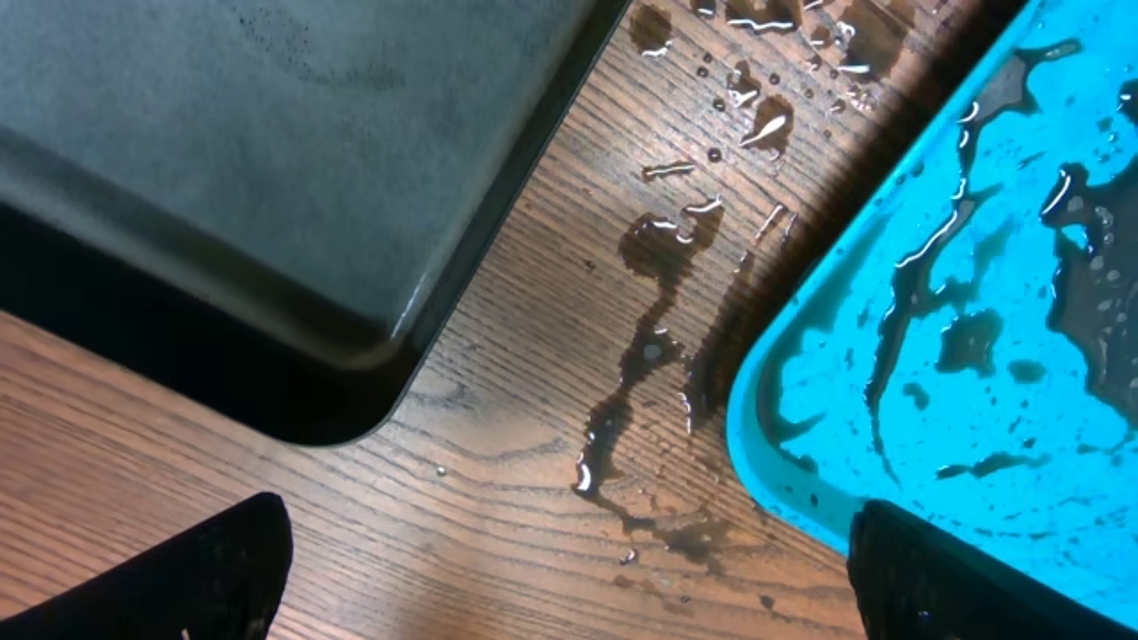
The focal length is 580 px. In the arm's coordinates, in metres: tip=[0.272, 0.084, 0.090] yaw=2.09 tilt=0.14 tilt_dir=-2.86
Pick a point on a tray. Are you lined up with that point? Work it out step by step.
Tray: at (271, 152)
Spot straight below the gripper: (558, 329)
Error right in the image ≈ -0.081 m
Error up in the image ≈ 0.056 m
Image right, in the arm's axes = (cos(yaw), sin(yaw)) = (cos(2.09), sin(2.09)) = (-0.496, 0.868)
Image up, in the arm's axes = (-sin(yaw), cos(yaw)) = (-0.868, -0.496)
Move = error right × image right + error up × image up = -0.081 × (-0.496, 0.868) + 0.056 × (-0.868, -0.496) = (-0.008, -0.098) m
Goal = tip + move = (0.272, 0.084) + (-0.008, -0.098) = (0.264, -0.014) m
Length of the move = √((-0.008)² + (-0.098)²) = 0.098 m
Lined up (within 0.02 m)? 0.098 ≥ 0.02, so no
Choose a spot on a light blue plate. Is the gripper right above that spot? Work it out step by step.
Light blue plate: at (1044, 514)
Spot straight below the gripper: (558, 329)
Error right in the image ≈ 0.183 m
Error up in the image ≈ -0.072 m
Image right, in the arm's axes = (cos(yaw), sin(yaw)) = (cos(2.09), sin(2.09)) = (-0.496, 0.868)
Image up, in the arm's axes = (-sin(yaw), cos(yaw)) = (-0.868, -0.496)
Move = error right × image right + error up × image up = 0.183 × (-0.496, 0.868) + (-0.072) × (-0.868, -0.496) = (-0.028, 0.195) m
Goal = tip + move = (0.272, 0.084) + (-0.028, 0.195) = (0.244, 0.279) m
Length of the move = √((-0.028)² + 0.195²) = 0.197 m
Lined up (within 0.02 m)? 0.197 ≥ 0.02, so no
